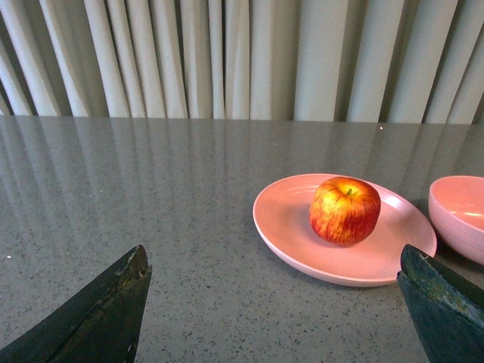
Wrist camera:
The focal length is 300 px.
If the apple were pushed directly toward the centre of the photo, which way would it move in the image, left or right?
left
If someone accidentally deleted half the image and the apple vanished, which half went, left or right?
right
